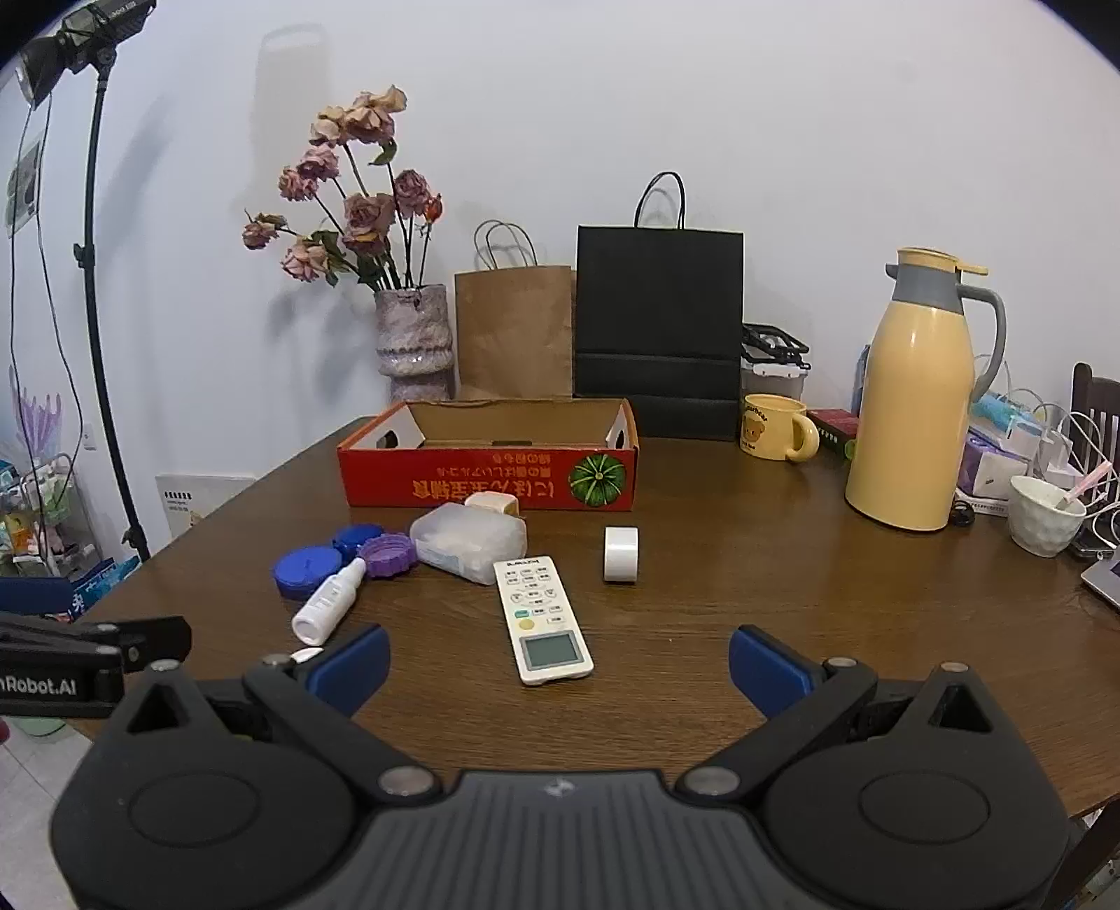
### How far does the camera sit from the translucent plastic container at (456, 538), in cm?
About 42.1 cm.

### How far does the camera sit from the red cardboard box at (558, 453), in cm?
About 52.1 cm.

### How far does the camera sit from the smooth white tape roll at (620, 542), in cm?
About 40.4 cm.

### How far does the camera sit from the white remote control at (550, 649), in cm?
About 32.9 cm.

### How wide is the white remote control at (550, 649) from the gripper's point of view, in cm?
Somewhere near 4.6 cm.

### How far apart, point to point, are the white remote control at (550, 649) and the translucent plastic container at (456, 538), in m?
Just about 0.137 m.

